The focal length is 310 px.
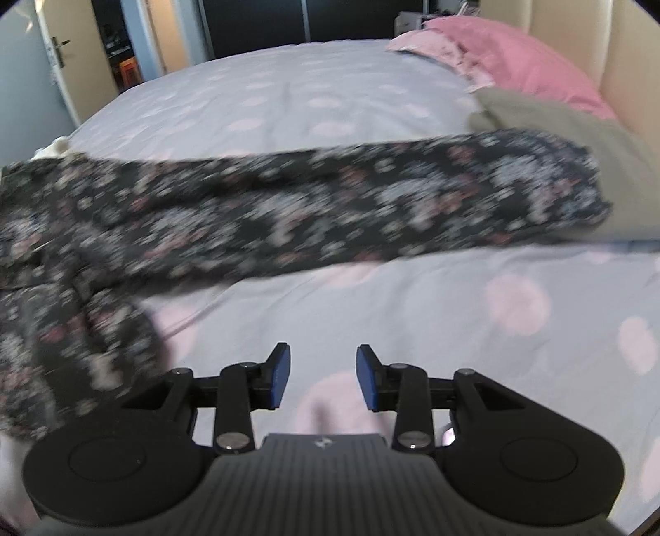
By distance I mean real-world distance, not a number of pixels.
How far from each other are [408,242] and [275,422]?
0.19 meters

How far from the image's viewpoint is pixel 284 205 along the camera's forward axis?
0.31 m

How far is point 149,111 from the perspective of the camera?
25.97 inches

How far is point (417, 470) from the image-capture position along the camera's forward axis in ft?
0.15

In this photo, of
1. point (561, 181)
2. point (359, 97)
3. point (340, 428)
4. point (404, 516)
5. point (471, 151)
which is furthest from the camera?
point (359, 97)

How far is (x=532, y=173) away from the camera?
266mm

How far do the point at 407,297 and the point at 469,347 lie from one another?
0.07 metres

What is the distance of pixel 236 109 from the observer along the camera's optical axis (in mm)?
545

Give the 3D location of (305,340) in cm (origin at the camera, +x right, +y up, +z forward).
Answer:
(-1.7, -4.7, 22.5)

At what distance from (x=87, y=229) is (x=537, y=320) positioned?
1.550 feet

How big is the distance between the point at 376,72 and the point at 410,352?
29.71 inches

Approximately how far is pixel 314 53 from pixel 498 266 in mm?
1045

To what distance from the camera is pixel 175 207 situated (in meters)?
0.32

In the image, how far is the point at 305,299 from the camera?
24.8 cm

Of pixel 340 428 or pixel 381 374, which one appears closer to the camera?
pixel 381 374

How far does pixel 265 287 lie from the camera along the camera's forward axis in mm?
258

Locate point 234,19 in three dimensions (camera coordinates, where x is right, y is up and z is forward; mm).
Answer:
(-661, 1833, 1543)

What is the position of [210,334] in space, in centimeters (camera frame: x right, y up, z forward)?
(-9.4, -4.6, 23.2)

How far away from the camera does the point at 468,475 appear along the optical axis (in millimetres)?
43

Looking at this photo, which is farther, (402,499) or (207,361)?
(207,361)

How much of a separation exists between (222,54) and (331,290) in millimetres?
2379

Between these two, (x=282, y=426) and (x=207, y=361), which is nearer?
(x=282, y=426)

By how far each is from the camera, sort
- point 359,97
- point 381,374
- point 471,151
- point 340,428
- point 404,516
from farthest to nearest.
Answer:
point 359,97 > point 471,151 > point 340,428 > point 381,374 > point 404,516
